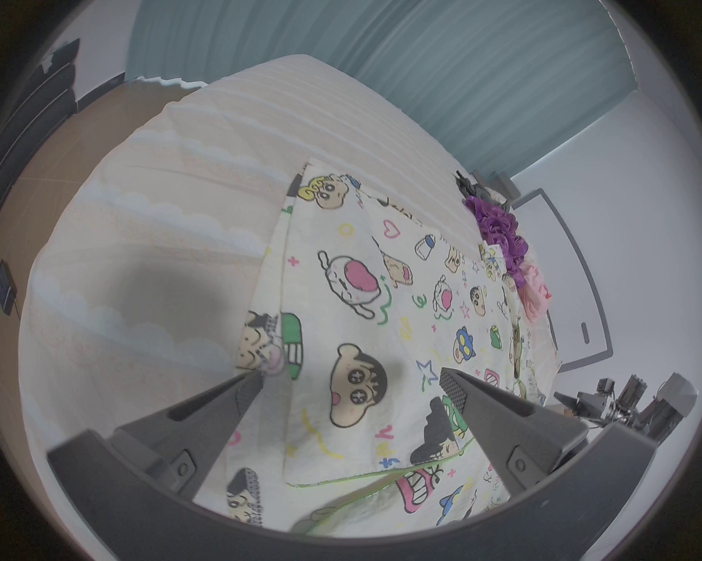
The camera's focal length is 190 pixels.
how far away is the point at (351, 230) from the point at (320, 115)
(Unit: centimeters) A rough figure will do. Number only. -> 25
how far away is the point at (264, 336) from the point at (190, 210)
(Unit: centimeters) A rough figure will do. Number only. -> 10
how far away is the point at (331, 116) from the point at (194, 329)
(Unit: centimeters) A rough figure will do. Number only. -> 38
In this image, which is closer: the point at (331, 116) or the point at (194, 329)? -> point at (194, 329)
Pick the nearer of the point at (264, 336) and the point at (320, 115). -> point at (264, 336)
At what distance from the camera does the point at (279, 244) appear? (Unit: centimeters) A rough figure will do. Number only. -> 13
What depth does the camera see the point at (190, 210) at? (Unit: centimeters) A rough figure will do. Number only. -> 10
